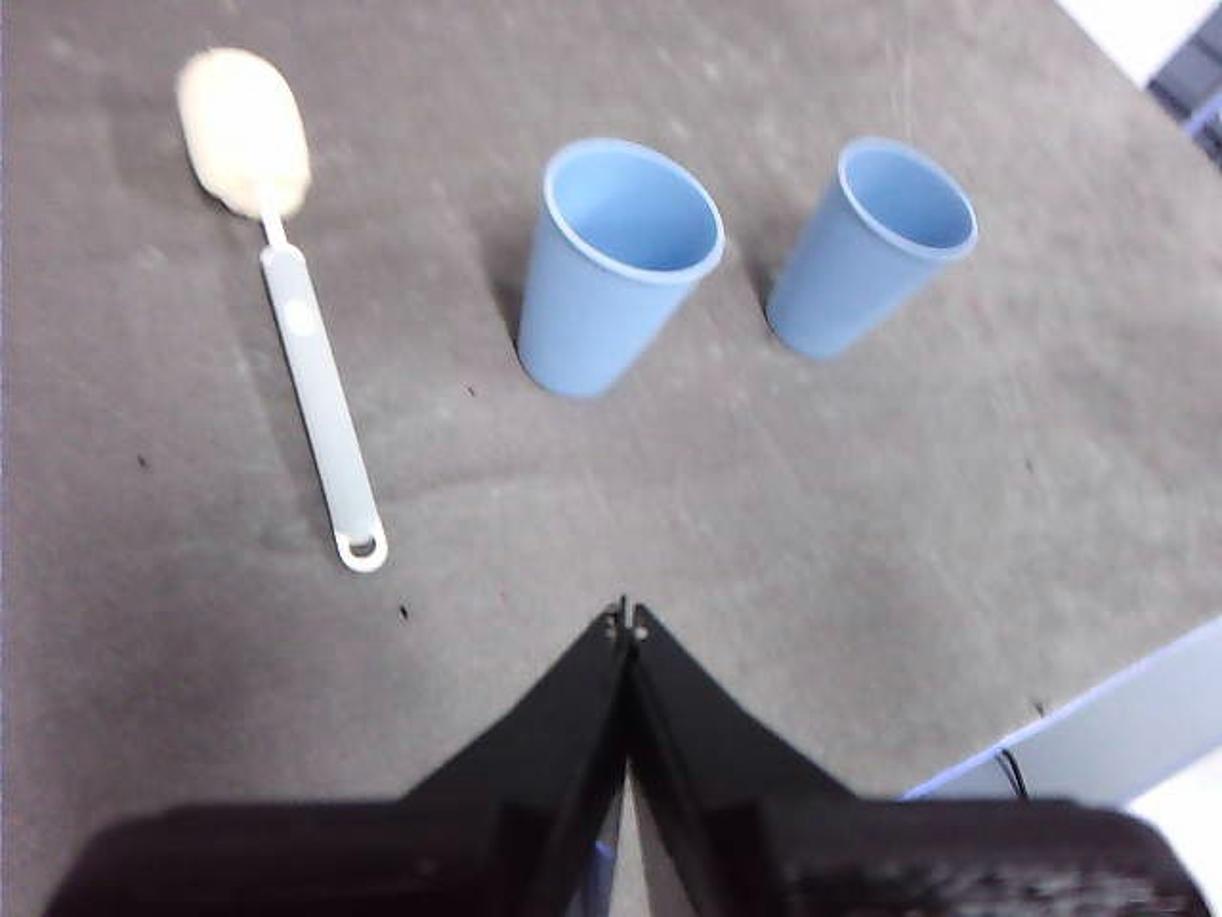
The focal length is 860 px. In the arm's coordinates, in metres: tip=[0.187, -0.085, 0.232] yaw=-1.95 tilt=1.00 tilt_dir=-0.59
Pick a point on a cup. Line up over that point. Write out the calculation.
Cup: pixel (631, 234)
Where the gripper would land: (428, 884)
Gap right in the picture ≈ 0.055 m
Gap up in the picture ≈ 0.286 m
Picture right, in the arm's axes = (cos(yaw), sin(yaw)) = (cos(-1.95), sin(-1.95)) = (-0.370, -0.929)
Picture up, in the arm's axes = (-sin(yaw), cos(yaw)) = (0.929, -0.370)
Move = gap right × picture right + gap up × picture up = 0.055 × (-0.370, -0.929) + 0.286 × (0.929, -0.370) = (0.245, -0.157) m
New position = tip + move = (0.187, -0.085) + (0.245, -0.157) = (0.432, -0.242) m
Length of the move = √(0.245² + (-0.157)²) = 0.291 m
Already lined up (within 0.02 m)? 0.291 ≥ 0.02, so no
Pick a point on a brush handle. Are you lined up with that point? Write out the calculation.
Brush handle: pixel (308, 348)
Where the gripper would land: (428, 884)
Gap right in the picture ≈ -0.082 m
Gap up in the picture ≈ 0.209 m
Picture right, in the arm's axes = (cos(yaw), sin(yaw)) = (cos(-1.95), sin(-1.95)) = (-0.370, -0.929)
Picture up, in the arm's axes = (-sin(yaw), cos(yaw)) = (0.929, -0.370)
Move = gap right × picture right + gap up × picture up = -0.082 × (-0.370, -0.929) + 0.209 × (0.929, -0.370) = (0.225, -0.001) m
New position = tip + move = (0.187, -0.085) + (0.225, -0.001) = (0.412, -0.086) m
Length of the move = √(0.225² + (-0.001)²) = 0.225 m
Lined up (within 0.02 m)? 0.225 ≥ 0.02, so no
